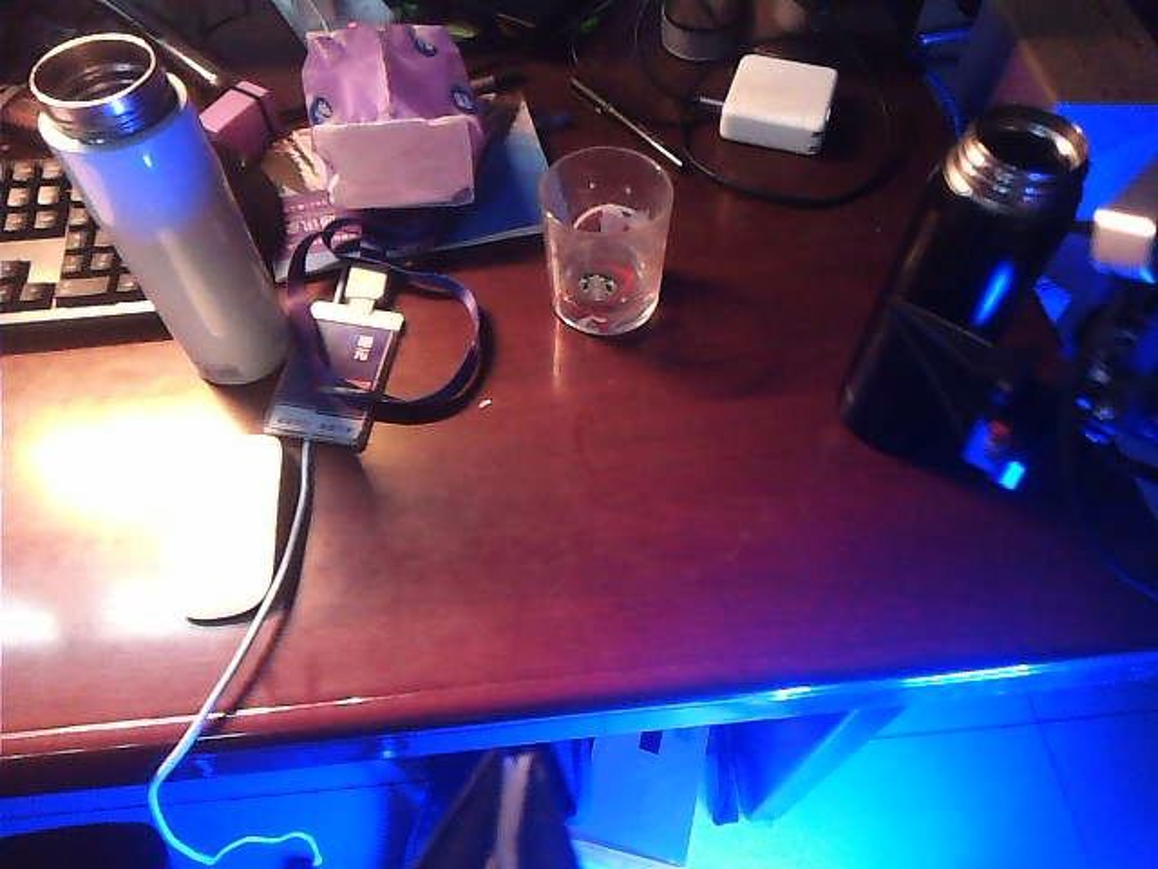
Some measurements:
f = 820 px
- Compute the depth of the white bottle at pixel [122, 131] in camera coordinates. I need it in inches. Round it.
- around 15 in
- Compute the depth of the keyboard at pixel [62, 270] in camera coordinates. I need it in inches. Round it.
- around 21 in
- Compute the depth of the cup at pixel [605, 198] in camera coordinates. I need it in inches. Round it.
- around 20 in
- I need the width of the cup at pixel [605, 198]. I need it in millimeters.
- around 71 mm
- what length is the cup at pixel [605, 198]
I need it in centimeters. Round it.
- around 11 cm
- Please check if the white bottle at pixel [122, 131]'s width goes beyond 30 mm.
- yes
